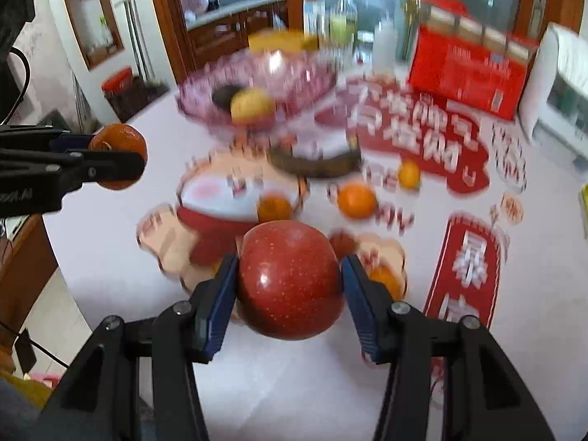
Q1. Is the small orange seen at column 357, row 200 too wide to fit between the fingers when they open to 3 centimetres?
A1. yes

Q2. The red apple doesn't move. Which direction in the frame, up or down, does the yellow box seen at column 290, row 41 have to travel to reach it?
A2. down

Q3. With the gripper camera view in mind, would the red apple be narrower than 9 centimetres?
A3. yes

